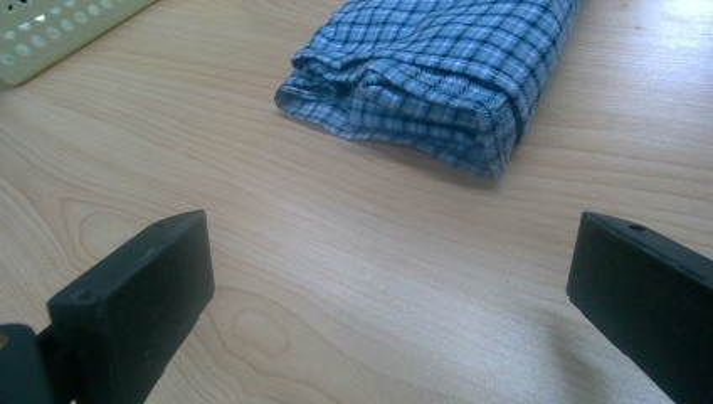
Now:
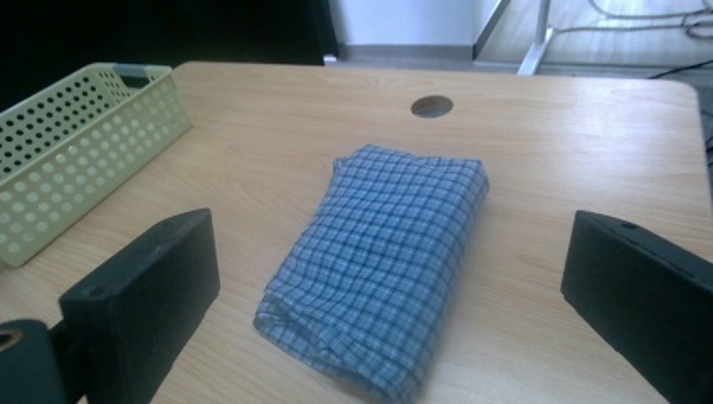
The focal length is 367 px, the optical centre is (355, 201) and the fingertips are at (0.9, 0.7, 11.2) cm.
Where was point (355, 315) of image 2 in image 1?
[423, 45]
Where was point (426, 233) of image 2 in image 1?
out of view
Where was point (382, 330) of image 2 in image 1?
[467, 50]
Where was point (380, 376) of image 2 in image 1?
[465, 98]
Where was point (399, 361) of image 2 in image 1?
[495, 81]
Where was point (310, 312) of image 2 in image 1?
[354, 56]
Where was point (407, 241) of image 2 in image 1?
out of view
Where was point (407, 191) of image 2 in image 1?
out of view
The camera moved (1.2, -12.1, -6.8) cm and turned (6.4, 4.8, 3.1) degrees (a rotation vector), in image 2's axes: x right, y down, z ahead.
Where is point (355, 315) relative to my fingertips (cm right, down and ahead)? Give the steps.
Same point in image 1: (423, 45)
Lens distortion: small
Without the rotation = (423, 45) rotated by (-6.4, -4.8, -3.1) degrees = (383, 90)
Disparity in y = 90 − 315 = -225 px
Pixels from centre = 90 − 201 = -111 px
Depth = (focal length × move down − pixels from centre × move ahead) / disparity = (367 × (-12.1) − (-111) × (-6.8)) / (-225) = (-4440.7 − 754.8) / (-225) = -5195.5 / (-225) = 23.1 cm
Right of the camera = (x − centre x) × depth / focal length = (355 − 355) × 23.1 / 367 = 0.0 cm
Down from the camera = (y − centre y) × depth / focal length = (315 − 201) × 23.1 / 367 = 7.2 cm
Offset = (right, down, depth) − fingertips = (0.0, 7.2, 23.1) − (0.9, 0.7, 11.2) = (-0.9, 6.5, 11.9) cm
If I closed now, would that point be between the fingertips? no
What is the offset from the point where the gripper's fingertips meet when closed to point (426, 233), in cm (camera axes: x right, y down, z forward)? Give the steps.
Same point in image 1: out of view, so can't triangulate
Depth by eye ≈ 25.3 cm
Right of the camera = (x − centre x) × depth / focal length = (426 − 355) × 25.3 / 367 = 4.9 cm
Down from the camera = (y − centre y) × depth / focal length = (233 − 201) × 25.3 / 367 = 2.2 cm
Offset = (right, down, depth) − fingertips = (4.9, 2.2, 25.3) − (0.9, 0.7, 11.2) = (4.0, 1.5, 14.1) cm
If I closed now, would that point be between the fingertips? no
